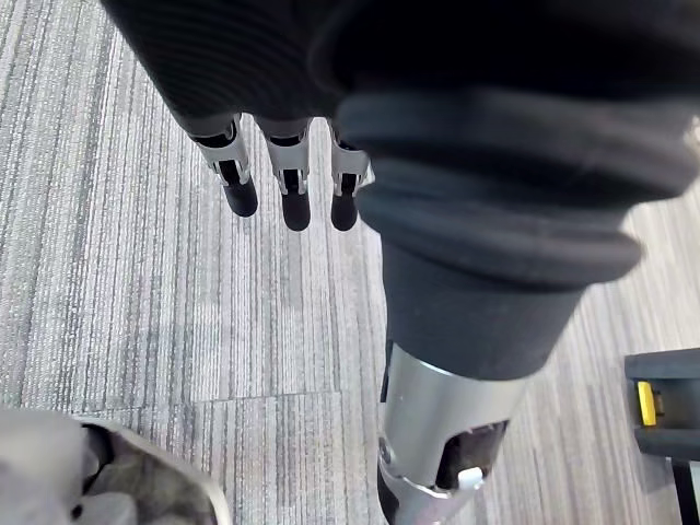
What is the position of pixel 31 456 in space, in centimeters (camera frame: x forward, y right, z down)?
(21.9, -22.0, 12.3)

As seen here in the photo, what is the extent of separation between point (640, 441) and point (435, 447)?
1.157 m

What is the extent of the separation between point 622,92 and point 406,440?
0.233 ft

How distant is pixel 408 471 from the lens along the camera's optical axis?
0.248 ft

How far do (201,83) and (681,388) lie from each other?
4.043 feet

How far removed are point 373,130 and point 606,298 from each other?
46.84 inches

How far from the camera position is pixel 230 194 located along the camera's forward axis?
16.0cm

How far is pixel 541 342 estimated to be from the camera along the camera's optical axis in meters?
0.060

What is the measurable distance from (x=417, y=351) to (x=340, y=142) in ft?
0.302

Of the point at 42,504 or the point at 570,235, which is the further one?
the point at 42,504

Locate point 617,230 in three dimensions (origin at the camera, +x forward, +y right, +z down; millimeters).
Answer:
(53, 42, -7)

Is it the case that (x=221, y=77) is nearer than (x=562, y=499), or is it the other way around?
(x=221, y=77)

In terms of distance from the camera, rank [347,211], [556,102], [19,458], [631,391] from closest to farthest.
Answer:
[556,102]
[347,211]
[19,458]
[631,391]

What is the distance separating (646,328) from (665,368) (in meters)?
0.269

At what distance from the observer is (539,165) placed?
0.045 meters

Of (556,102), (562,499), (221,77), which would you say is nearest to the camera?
(556,102)

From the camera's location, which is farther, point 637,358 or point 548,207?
point 637,358

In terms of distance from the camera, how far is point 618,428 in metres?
0.837

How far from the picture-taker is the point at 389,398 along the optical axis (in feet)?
0.236

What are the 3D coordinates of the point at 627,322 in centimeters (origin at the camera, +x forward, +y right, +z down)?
(103.7, 84.1, 15.2)

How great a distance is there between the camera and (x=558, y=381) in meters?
0.727

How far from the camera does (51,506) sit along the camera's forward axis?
219mm

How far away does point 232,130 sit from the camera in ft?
0.362
